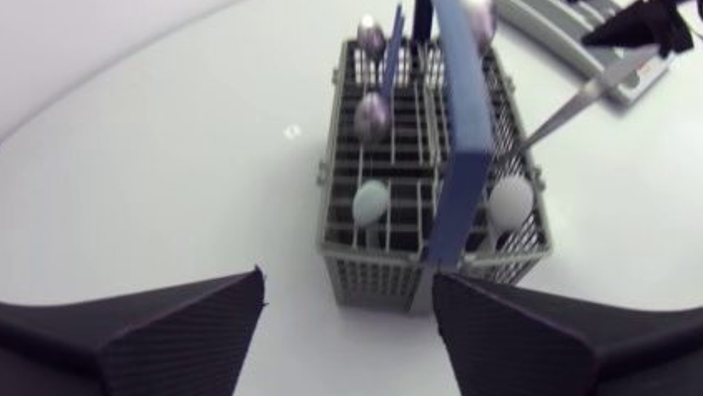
- the surface at 281,145 z distance from camera (centimetres): 42
- measured depth of the surface at 241,285 (centimetres): 9
- closer one (the surface at 253,262, the surface at 374,348): surface at 374,348
- lens-to-surface at 437,378 distance (centimetres): 28
- the surface at 539,30 depth (centimetres): 50
